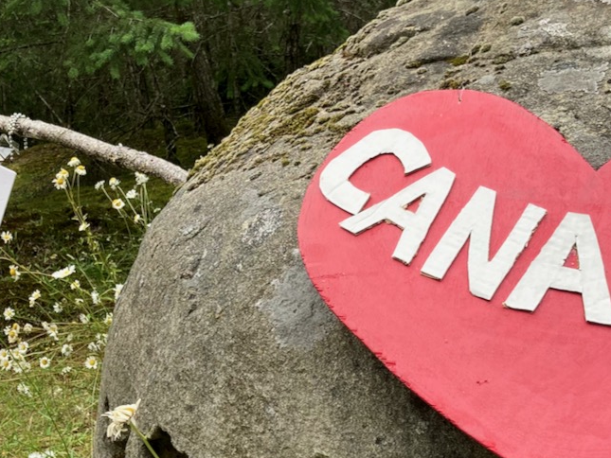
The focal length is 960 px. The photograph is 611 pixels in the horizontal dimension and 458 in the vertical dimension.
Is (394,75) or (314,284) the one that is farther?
(394,75)

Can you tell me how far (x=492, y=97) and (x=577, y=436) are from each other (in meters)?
0.62

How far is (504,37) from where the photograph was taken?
1914mm

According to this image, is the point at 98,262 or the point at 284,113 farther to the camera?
the point at 98,262

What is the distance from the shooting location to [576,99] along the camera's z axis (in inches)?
68.0

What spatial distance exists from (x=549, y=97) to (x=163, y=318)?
2.77 feet

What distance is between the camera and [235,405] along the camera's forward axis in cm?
167

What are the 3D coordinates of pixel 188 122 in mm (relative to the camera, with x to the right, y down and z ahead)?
(-1339, -1231, 11063)

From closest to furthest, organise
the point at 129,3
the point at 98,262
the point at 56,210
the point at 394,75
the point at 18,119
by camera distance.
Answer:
the point at 394,75 < the point at 18,119 < the point at 98,262 < the point at 129,3 < the point at 56,210

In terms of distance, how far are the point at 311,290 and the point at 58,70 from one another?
620 centimetres

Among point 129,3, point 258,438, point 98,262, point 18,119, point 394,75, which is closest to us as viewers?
point 258,438

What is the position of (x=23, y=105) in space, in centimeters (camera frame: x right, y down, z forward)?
(-241, -106, 824)

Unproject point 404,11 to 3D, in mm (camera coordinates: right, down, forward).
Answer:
(230, -508, 2222)

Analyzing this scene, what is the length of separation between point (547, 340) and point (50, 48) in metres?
6.59

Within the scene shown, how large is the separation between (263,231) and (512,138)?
49 cm

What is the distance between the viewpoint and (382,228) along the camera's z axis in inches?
62.1

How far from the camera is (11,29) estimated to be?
7410 mm

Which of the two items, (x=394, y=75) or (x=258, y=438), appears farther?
(x=394, y=75)

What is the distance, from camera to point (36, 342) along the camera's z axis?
461 cm

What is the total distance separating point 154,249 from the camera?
2.05 metres

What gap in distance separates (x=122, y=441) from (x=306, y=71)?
3.10 ft

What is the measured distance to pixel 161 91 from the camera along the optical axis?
8.71 meters

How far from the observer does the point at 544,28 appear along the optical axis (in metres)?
1.89
